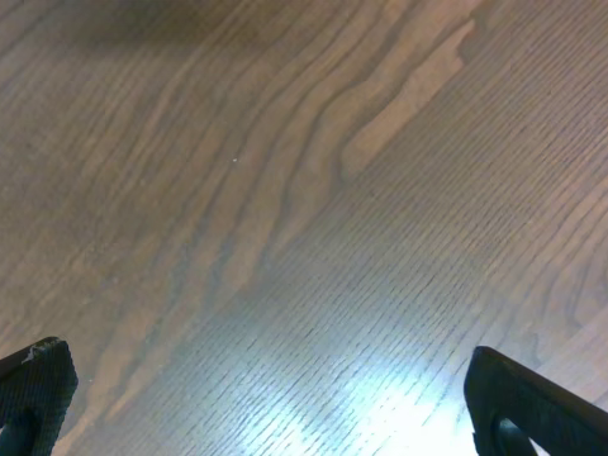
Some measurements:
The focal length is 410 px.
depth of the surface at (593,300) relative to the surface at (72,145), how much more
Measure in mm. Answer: around 48 mm
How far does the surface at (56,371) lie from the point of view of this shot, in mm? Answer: around 88 mm
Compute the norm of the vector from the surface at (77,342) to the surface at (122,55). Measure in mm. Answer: around 187 mm
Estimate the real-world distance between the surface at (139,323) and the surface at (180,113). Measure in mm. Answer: around 138 mm
